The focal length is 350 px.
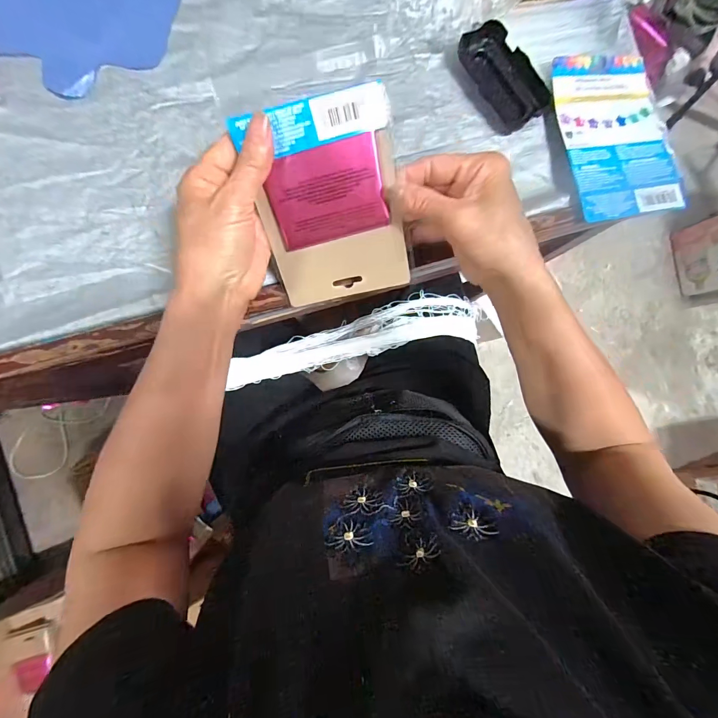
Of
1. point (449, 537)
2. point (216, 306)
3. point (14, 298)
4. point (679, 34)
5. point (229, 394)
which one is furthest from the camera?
point (679, 34)

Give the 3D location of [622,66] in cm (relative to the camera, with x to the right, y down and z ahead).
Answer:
(28.8, -31.9, 38.0)

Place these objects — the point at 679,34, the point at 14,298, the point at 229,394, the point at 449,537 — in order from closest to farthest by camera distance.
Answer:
1. the point at 449,537
2. the point at 14,298
3. the point at 229,394
4. the point at 679,34

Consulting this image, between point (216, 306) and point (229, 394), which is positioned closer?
point (216, 306)

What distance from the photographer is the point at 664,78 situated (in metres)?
1.142

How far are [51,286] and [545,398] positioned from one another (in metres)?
0.467

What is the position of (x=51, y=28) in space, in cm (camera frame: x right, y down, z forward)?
(-29.3, -31.6, 33.2)

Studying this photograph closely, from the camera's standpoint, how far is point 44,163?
32.4 cm

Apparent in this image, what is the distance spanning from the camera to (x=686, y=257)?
115.6 cm

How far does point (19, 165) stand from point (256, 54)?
0.250 m

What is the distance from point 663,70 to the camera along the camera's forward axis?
1.136 metres

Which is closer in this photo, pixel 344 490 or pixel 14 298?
pixel 344 490

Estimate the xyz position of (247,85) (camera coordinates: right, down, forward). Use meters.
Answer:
(-0.114, -0.280, 0.356)

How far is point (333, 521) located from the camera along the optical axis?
0.823 ft

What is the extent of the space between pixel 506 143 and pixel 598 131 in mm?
96

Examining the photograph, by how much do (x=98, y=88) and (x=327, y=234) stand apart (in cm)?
27.5

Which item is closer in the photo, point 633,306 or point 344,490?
point 344,490

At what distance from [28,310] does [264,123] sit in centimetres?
26.5

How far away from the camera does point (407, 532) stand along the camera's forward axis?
0.789 ft

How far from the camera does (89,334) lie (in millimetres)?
303

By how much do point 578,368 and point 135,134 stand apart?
0.466 m

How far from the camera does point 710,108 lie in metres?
1.235

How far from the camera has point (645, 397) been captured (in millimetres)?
1172
